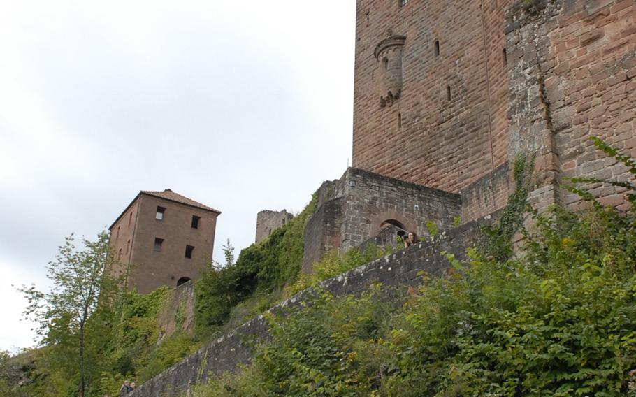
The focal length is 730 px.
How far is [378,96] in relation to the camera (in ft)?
79.8

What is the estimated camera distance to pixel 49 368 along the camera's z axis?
25188mm

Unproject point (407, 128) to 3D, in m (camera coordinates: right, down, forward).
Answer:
(2.78, -2.19, 22.72)

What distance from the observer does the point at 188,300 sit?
26656mm

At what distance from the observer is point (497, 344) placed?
21.6ft

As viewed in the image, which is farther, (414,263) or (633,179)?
(414,263)

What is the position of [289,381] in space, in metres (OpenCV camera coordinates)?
(-0.34, 2.20, 8.73)

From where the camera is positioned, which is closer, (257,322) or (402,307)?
(402,307)

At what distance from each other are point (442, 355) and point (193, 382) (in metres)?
8.67

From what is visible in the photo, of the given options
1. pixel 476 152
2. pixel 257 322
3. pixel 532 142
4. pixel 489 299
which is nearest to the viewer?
pixel 489 299

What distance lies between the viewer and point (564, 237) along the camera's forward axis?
25.4 ft

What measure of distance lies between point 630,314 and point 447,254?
2662 millimetres

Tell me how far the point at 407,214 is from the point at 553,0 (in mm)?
9162

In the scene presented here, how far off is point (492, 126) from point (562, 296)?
13.5 metres

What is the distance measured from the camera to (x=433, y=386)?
22.7 ft

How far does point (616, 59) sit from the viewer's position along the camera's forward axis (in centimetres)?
832

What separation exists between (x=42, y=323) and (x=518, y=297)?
63.4ft

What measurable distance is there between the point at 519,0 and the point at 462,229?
3.21 m

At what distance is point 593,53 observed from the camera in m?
8.56

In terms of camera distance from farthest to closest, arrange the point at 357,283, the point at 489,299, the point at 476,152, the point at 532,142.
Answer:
the point at 476,152, the point at 357,283, the point at 532,142, the point at 489,299

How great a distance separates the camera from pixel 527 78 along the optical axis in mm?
9117

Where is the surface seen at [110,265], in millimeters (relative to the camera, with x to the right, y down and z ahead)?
(-7181, 2305, 25125)
